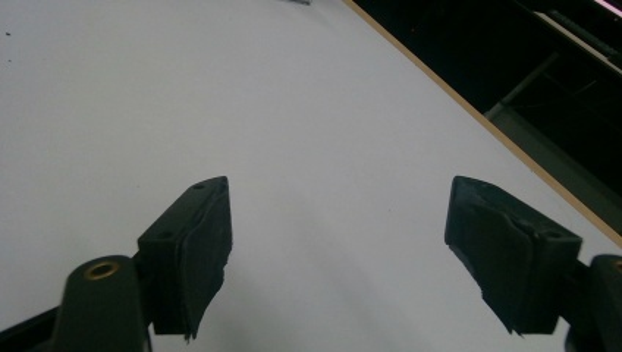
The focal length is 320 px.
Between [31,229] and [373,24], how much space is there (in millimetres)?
544

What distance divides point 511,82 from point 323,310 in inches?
64.29

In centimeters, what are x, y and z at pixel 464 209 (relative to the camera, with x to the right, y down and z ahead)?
(4.4, 1.0, 9.1)

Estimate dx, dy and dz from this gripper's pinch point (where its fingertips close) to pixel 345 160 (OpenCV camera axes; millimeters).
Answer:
(18, -18, 128)

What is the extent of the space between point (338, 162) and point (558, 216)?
0.264 metres

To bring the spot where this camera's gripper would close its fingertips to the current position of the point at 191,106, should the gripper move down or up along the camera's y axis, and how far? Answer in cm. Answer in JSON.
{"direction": "up", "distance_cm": 5.2}

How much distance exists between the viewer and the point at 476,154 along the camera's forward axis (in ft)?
1.125

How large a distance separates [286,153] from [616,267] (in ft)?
0.582

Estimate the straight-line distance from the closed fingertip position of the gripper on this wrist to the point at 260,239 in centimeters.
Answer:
7.1

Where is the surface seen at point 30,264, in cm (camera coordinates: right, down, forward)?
(-10.5, 3.3, 11.9)

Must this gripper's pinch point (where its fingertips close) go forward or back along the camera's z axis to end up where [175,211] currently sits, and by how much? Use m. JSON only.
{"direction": "back", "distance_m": 0.038}

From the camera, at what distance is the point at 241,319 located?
0.139 m

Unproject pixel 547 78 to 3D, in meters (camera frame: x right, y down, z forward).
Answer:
(1.036, -0.425, 1.379)

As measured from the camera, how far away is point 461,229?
0.306 ft

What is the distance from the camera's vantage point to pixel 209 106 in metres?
0.214

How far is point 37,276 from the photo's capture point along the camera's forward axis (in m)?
0.118

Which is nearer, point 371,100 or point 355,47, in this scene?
point 371,100

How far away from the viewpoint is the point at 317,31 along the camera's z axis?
0.370 m

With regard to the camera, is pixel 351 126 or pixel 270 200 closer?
pixel 270 200

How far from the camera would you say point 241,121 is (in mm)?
219

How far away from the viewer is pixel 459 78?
1.535m

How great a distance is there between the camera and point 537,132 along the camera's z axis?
148.5cm

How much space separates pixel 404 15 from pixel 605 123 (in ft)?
3.206

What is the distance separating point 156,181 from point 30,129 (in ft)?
0.201

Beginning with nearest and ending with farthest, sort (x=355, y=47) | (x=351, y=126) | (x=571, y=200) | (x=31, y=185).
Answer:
(x=31, y=185) → (x=351, y=126) → (x=355, y=47) → (x=571, y=200)

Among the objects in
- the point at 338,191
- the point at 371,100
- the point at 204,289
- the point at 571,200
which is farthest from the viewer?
the point at 571,200

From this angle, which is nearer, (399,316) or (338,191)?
(399,316)
